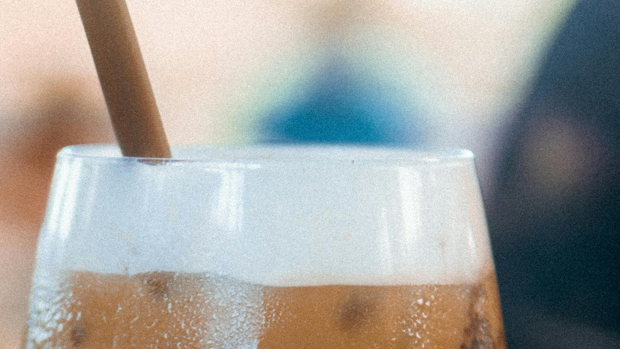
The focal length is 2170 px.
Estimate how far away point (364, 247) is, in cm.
35.6
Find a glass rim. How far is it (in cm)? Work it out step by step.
Location: (275, 155)
Edges: (56, 155), (472, 155)
Span in the image = 472 − 56 = 416 px
True span ≈ 7.1 cm
Depth = focal length × true span / span in the image = 2170 × 7.1 / 416 = 37.0 cm
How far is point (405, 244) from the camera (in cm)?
36.0
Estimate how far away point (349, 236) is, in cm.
35.6
